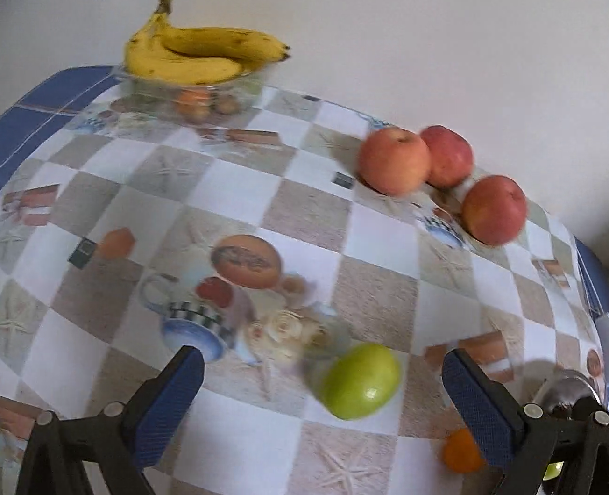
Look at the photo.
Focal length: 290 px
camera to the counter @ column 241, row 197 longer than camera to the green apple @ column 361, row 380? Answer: Yes.
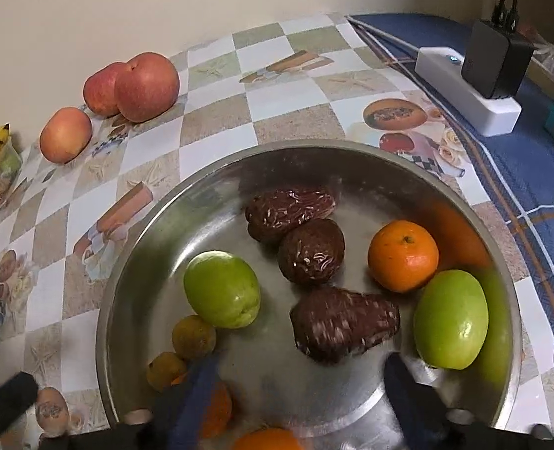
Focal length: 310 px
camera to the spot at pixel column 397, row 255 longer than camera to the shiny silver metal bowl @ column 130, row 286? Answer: No.
